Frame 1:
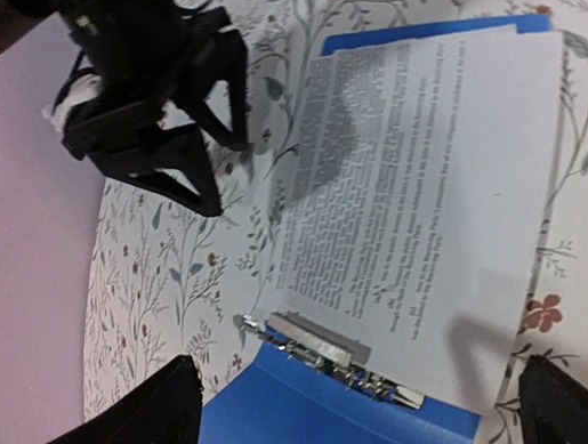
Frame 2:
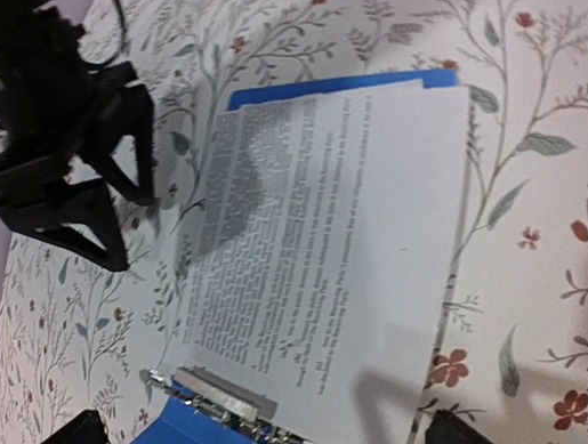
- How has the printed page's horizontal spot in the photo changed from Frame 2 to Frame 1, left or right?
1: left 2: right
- 2: right
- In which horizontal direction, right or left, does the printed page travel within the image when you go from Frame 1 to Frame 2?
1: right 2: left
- 2: left
